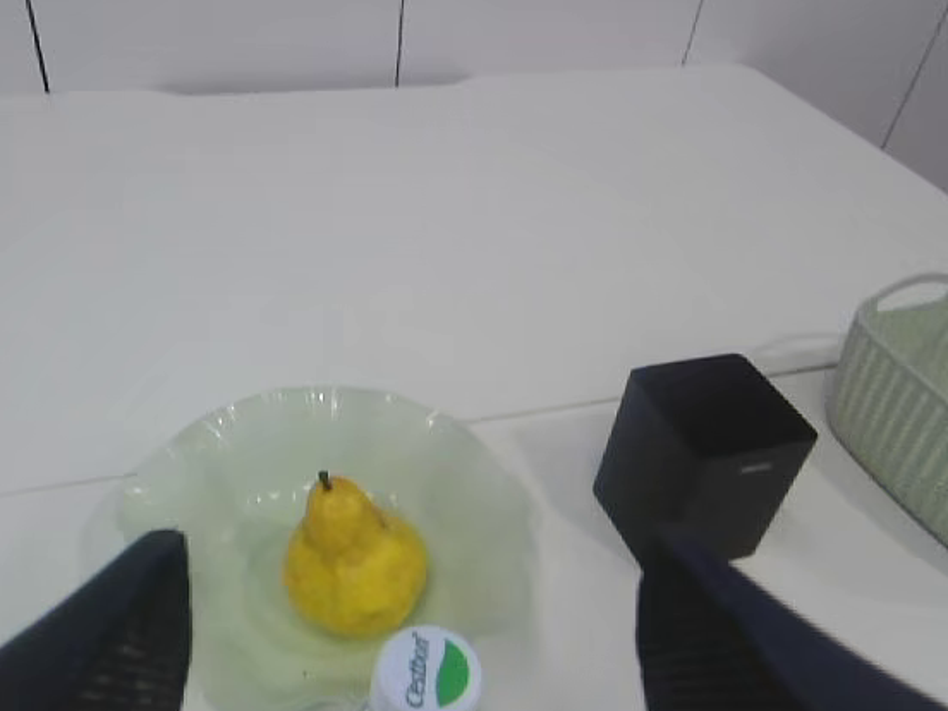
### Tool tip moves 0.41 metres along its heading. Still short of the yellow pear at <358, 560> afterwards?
No

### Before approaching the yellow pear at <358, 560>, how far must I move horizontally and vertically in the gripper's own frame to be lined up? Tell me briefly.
Move 24 millimetres to the left and 166 millimetres down.

